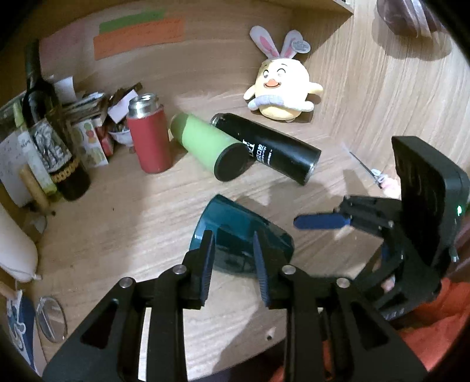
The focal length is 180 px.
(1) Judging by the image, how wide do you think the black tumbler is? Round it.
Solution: about 2 inches
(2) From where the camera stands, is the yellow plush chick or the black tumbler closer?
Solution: the black tumbler
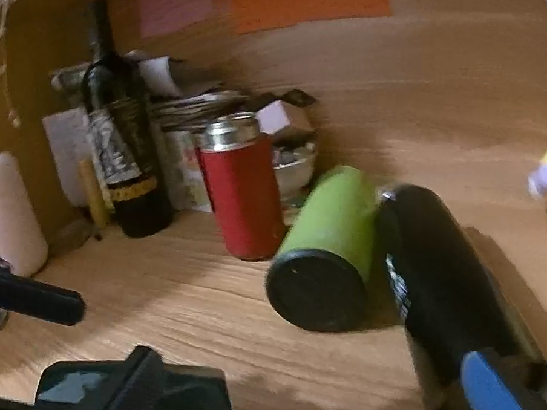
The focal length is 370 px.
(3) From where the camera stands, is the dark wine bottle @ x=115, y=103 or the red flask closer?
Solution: the red flask
